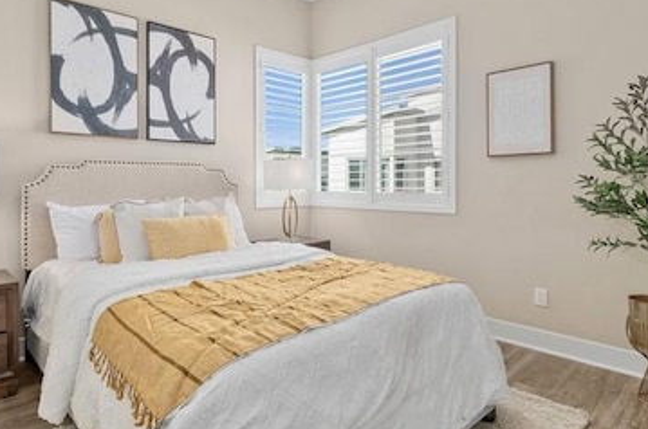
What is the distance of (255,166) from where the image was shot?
4.28m

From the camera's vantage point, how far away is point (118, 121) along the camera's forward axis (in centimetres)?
318

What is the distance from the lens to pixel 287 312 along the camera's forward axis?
1786mm

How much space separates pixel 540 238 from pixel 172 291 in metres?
2.61

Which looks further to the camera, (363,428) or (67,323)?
(67,323)

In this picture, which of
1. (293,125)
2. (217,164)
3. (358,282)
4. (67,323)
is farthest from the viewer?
(293,125)

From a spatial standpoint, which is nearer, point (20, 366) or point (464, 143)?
point (20, 366)

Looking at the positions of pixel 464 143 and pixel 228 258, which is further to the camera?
pixel 464 143

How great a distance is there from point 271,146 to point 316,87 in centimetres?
87

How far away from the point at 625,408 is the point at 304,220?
2946 millimetres

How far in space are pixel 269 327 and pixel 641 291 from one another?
2.53 m

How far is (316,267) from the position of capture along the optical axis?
262cm

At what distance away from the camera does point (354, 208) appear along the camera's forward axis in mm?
4501

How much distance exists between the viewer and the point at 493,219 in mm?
3629

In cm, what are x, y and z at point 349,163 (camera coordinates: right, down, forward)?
(21, -53, 456)

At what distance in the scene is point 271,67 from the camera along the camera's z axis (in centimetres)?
439

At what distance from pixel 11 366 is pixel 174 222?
1176mm

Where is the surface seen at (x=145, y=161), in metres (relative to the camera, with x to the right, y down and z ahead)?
(-1.43, -0.43, 3.39)

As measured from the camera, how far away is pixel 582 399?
9.10 ft

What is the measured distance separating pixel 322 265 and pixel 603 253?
1.84 metres

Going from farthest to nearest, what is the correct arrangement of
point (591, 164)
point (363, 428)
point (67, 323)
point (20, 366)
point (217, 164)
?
point (217, 164) → point (591, 164) → point (20, 366) → point (67, 323) → point (363, 428)

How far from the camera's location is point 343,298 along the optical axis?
1.98 meters

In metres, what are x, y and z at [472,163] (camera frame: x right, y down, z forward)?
(1.11, -0.42, 3.70)
